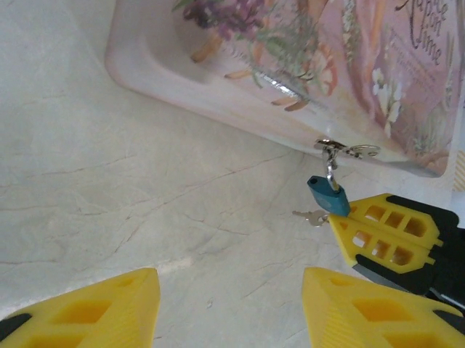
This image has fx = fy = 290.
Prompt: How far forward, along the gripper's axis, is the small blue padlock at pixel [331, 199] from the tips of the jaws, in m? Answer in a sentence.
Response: Counting only the direction the gripper points, the small blue padlock at pixel [331, 199] is ahead of the jaw tips by 0.09 m.

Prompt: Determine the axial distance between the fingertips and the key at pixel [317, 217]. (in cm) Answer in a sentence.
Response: Moving straight along its axis, the tool tip reaches the level of the key at pixel [317, 217] after 11 cm.

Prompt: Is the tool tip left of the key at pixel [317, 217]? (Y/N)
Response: Y

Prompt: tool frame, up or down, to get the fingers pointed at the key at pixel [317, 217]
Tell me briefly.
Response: Move down.

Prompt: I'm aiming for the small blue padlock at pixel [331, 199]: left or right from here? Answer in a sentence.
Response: For alignment with the small blue padlock at pixel [331, 199], the direction of travel is right.

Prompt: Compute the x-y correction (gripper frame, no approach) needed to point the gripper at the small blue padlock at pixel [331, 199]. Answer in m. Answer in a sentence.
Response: It's 0.06 m to the right and 0.02 m down in the gripper's frame.

